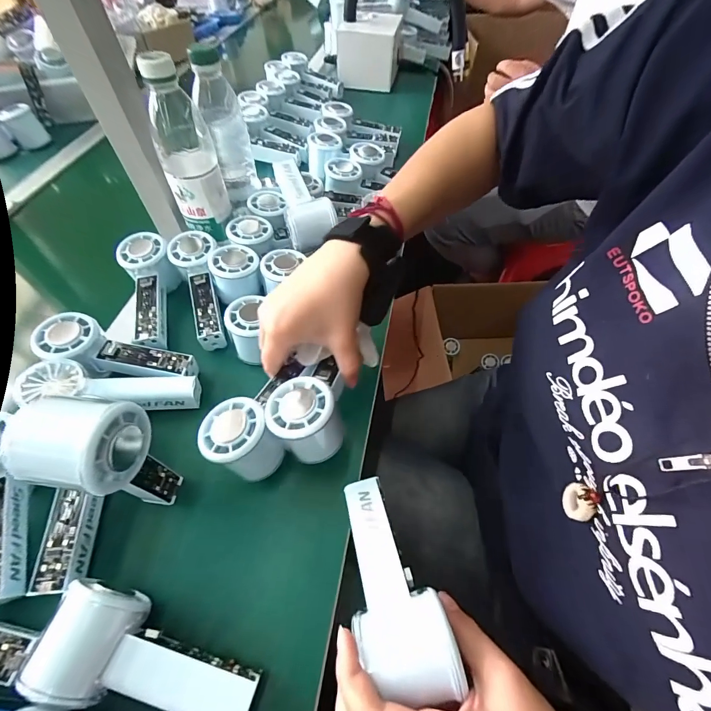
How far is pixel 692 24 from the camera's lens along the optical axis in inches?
6.62

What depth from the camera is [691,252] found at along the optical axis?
0.579 ft

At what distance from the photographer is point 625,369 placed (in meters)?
0.206

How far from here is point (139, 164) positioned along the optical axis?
1.380 ft

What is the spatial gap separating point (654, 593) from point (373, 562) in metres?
0.165

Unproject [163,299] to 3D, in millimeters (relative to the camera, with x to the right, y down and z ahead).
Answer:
(-235, -68, 438)

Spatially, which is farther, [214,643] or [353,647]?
[214,643]

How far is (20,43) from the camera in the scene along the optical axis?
70.2 cm

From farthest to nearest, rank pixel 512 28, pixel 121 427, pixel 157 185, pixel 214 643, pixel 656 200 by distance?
1. pixel 512 28
2. pixel 157 185
3. pixel 214 643
4. pixel 121 427
5. pixel 656 200

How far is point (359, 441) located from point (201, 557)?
0.179 meters

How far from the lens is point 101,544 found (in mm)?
301

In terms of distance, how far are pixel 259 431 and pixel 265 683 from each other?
179 mm

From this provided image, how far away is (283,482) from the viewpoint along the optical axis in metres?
0.359

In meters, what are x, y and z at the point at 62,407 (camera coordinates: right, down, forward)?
(-0.194, 0.034, 0.237)

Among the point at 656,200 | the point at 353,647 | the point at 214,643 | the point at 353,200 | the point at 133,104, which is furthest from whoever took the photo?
the point at 353,200

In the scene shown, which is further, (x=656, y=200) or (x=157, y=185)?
(x=157, y=185)

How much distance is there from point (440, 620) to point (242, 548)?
0.182 metres

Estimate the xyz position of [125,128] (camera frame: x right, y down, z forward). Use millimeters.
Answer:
(-250, -246, 390)

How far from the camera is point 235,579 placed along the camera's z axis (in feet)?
1.006

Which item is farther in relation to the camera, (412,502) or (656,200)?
(412,502)

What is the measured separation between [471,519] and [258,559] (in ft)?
0.745

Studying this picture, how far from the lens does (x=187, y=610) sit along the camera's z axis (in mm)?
287

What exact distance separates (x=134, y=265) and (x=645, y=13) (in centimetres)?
48.6
